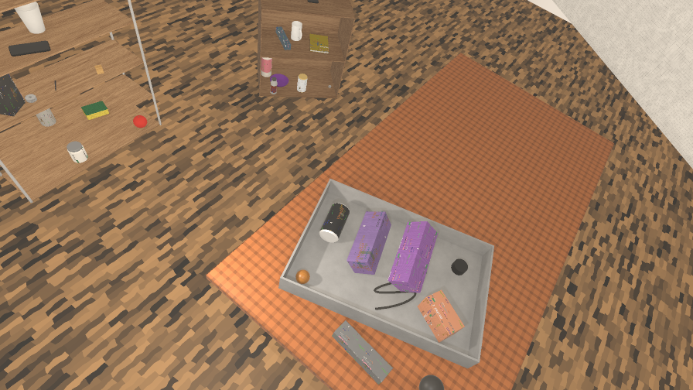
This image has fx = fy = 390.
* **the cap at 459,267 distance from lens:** 4.3 ft
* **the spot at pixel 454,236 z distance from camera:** 4.4 ft
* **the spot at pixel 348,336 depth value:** 3.6 ft
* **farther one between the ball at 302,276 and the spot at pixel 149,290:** The spot at pixel 149,290
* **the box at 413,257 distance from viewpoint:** 3.9 ft
